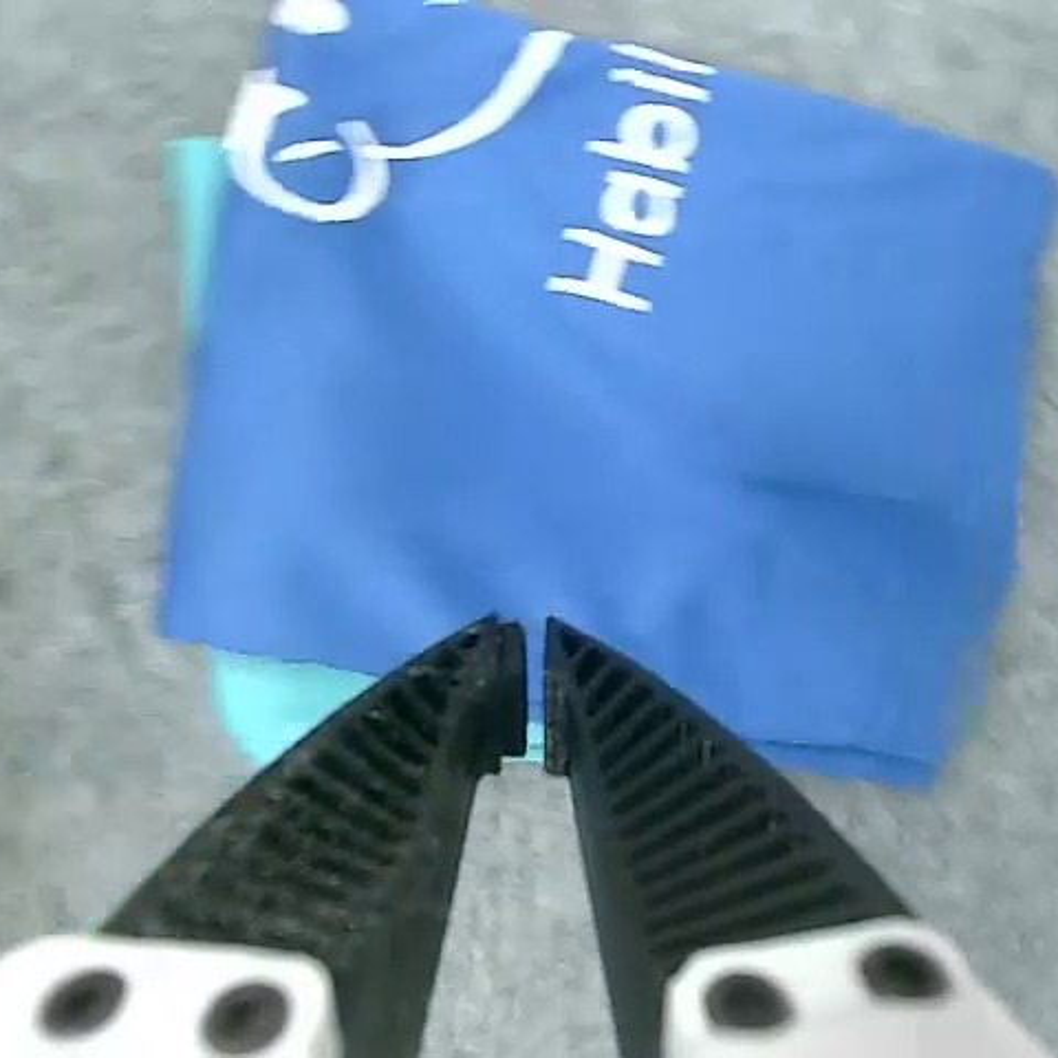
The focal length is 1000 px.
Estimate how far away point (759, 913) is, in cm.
8.5
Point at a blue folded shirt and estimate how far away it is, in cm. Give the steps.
Location: (624, 444)
Edges: (192, 296), (1020, 462)
Size in pixels = √((1020 - 192)² + (462 - 296)²) = 844 px
Actual size ≈ 19.8 cm
Distance = focal length × actual size / size in pixels = 1000 × 19.8 / 844 = 23.5 cm
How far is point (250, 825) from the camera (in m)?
0.093
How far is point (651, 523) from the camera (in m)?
0.228
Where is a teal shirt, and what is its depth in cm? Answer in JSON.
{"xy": [270, 702], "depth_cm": 21.5}
